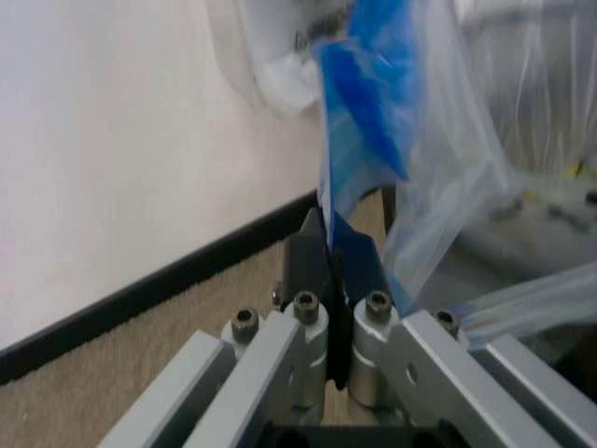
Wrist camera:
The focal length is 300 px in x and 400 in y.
- Compared with the surface at (128, 319), is the surface at (16, 106) farther from the camera? True or false?
= False
- Pick the farther one: the surface at (62, 317) or the surface at (67, 132).
= surface at (62, 317)
- distance camera the surface at (315, 364)
I need it in millimeters. Digits only.
= 88
- distance from camera to the surface at (297, 197) in millimeters? Digits only.
= 516
- Can you tell how far the surface at (64, 229) is from the camera in millimeters? Digits only.
= 424
